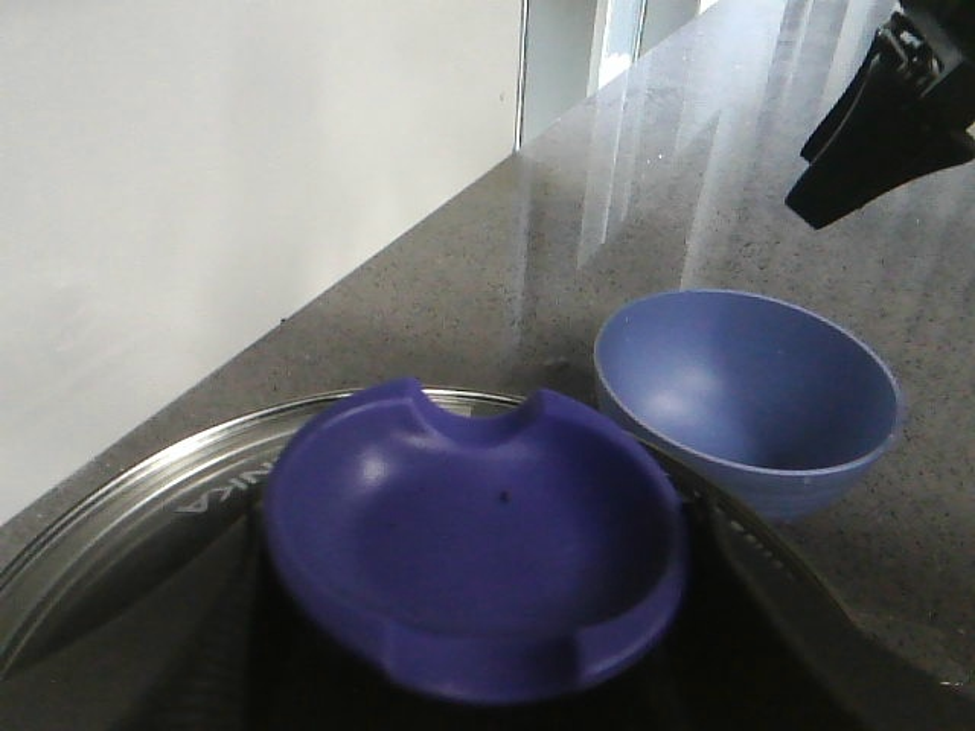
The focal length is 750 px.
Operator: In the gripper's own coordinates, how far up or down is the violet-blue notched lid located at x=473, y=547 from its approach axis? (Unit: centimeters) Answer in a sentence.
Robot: In the gripper's frame, the violet-blue notched lid located at x=473, y=547's up/down displacement from the approach line is 0.3 centimeters up.
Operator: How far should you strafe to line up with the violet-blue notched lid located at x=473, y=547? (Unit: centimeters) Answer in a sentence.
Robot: Seen from the wrist camera, the violet-blue notched lid located at x=473, y=547 is offset from the fingertips by 0.2 centimeters left.
